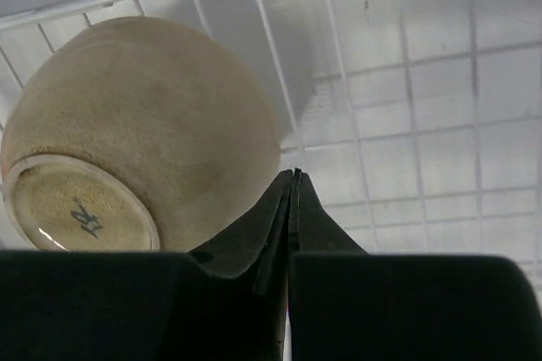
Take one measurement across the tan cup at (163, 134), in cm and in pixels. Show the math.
Physical span ≈ 10.4 cm
Endpoints: (4, 133), (278, 135)
Span in the image = √((278 - 4)² + (135 - 133)²) = 274 px
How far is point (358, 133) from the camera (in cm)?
23.5
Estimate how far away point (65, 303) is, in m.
0.032
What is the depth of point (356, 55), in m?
0.213
